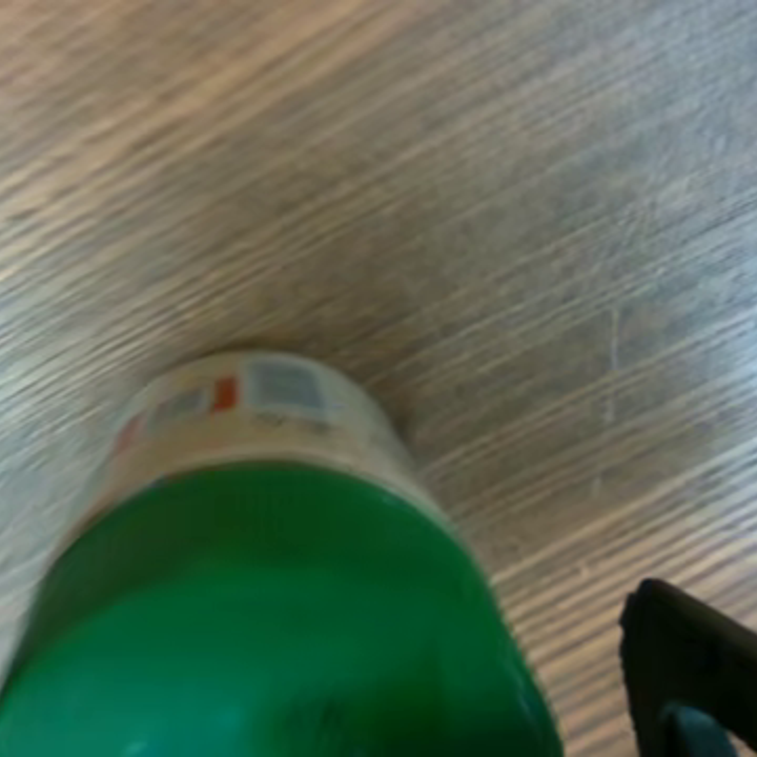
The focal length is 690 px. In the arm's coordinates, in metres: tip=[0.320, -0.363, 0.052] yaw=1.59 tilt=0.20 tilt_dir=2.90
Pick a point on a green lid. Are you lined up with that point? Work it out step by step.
Green lid: at (266, 621)
Spot straight below the gripper: (266, 459)
Offset right in the picture ≈ -0.002 m
Offset up in the picture ≈ 0.018 m (measured parallel to the ground, though from here the point appears below the landing spot)
Picture right, in the arm's axes = (cos(yaw), sin(yaw)) = (cos(1.59), sin(1.59)) = (-0.019, 1.000)
Picture up, in the arm's axes = (-sin(yaw), cos(yaw)) = (-1.000, -0.019)
Move = offset right × picture right + offset up × picture up = -0.002 × (-0.019, 1.000) + 0.018 × (-1.000, -0.019) = (-0.018, -0.002) m
New position = tip + move = (0.320, -0.363) + (-0.018, -0.002) = (0.302, -0.365) m
Length of the move = √((-0.018)² + (-0.002)²) = 0.018 m
Lined up (within 0.02 m)? 0.018 < 0.02, so yes
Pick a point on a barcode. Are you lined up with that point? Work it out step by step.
Barcode: at (284, 390)
Spot straight below the gripper: (266, 459)
Offset right in the picture ≈ 0.002 m
Offset up in the picture ≈ 0.024 m
Picture right, in the arm's axes = (cos(yaw), sin(yaw)) = (cos(1.59), sin(1.59)) = (-0.019, 1.000)
Picture up, in the arm's axes = (-sin(yaw), cos(yaw)) = (-1.000, -0.019)
Move = offset right × picture right + offset up × picture up = 0.002 × (-0.019, 1.000) + 0.024 × (-1.000, -0.019) = (-0.024, 0.002) m
New position = tip + move = (0.320, -0.363) + (-0.024, 0.002) = (0.296, -0.361) m
Length of the move = √((-0.024)² + 0.002²) = 0.024 m
Lined up (within 0.02 m)? 0.024 ≥ 0.02, so no
